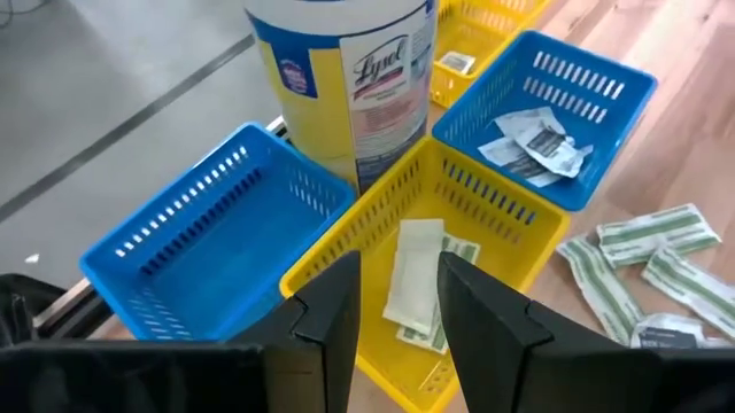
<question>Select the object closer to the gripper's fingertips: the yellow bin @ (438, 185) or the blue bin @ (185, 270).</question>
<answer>The yellow bin</answer>
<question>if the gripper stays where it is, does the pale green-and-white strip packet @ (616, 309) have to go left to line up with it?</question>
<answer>Yes</answer>
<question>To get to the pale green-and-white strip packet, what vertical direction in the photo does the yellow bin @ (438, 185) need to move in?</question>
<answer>Down</answer>
